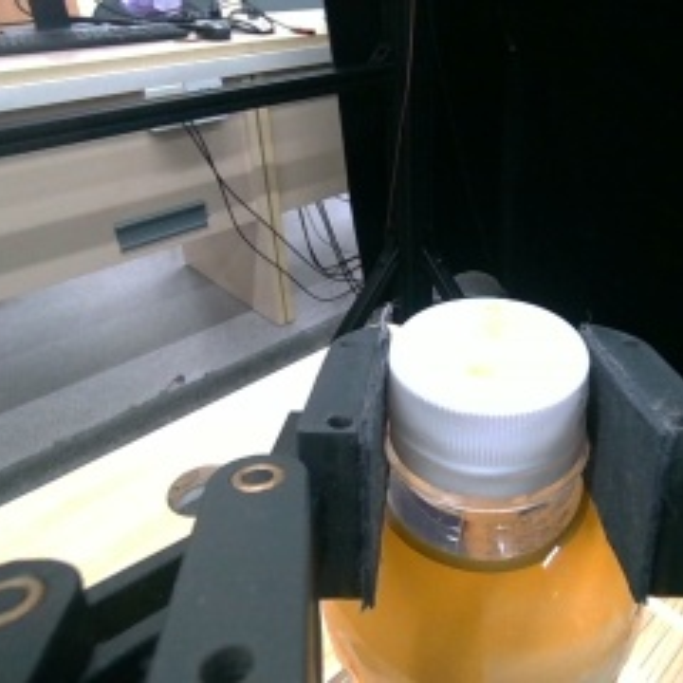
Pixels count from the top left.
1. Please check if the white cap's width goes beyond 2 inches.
no
